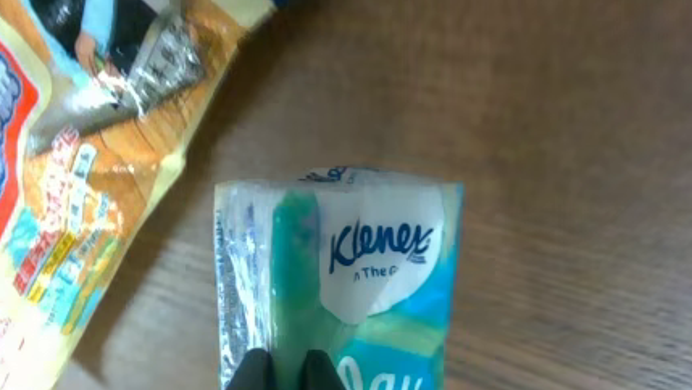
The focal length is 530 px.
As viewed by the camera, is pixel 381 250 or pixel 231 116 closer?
pixel 381 250

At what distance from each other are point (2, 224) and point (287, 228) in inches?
5.77

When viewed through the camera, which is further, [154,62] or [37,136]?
[37,136]

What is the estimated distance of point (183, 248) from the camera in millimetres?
188

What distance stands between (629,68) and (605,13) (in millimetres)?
14

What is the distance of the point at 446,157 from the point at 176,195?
0.310 ft

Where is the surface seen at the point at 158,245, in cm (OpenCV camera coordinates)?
(-7.1, 1.9, 19.1)

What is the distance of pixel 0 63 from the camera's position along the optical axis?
155 millimetres

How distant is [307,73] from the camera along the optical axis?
0.508 feet

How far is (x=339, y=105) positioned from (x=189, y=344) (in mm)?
113

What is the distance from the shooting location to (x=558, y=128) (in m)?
0.14

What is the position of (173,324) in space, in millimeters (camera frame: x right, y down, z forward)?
(-68, 51, 200)

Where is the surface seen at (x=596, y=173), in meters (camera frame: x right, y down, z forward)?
(0.062, -0.006, 0.139)

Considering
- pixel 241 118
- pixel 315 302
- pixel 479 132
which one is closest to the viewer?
pixel 315 302

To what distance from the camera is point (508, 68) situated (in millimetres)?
138

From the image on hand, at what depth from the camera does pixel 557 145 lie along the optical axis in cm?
14.0

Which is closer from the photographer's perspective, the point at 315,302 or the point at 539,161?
the point at 315,302

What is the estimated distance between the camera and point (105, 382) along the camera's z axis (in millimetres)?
223

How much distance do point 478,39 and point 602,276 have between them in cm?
7.0

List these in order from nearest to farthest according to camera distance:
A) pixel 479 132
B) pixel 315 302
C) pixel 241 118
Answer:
pixel 315 302, pixel 479 132, pixel 241 118

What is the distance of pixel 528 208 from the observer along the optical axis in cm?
14.7

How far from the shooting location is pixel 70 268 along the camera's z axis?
172mm
